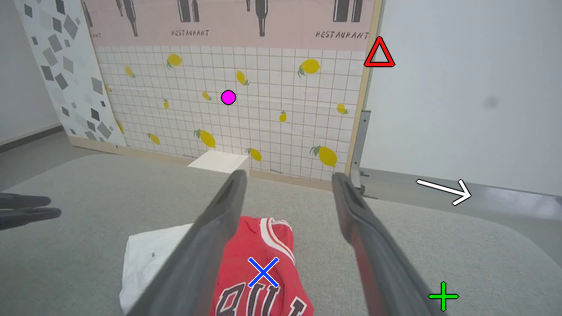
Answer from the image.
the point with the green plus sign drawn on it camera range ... 0.259 m
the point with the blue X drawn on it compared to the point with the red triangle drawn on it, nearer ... the point with the blue X drawn on it
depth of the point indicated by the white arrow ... 1.035 m
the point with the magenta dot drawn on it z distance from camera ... 0.943 m
